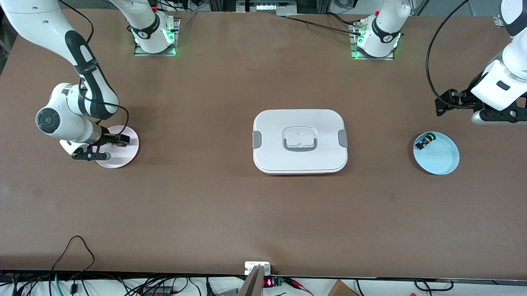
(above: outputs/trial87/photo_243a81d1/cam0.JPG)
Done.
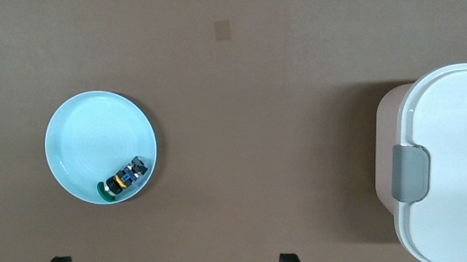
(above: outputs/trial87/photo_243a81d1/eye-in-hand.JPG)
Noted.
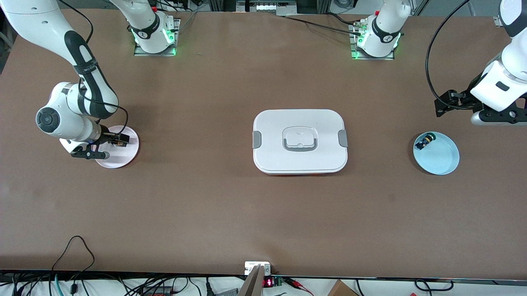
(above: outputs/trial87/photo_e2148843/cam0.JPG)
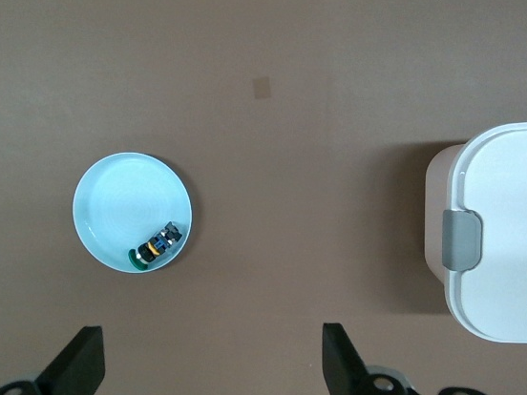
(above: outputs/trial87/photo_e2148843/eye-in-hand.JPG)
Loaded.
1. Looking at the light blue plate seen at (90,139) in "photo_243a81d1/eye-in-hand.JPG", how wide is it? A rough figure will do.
Probably around 185 mm.
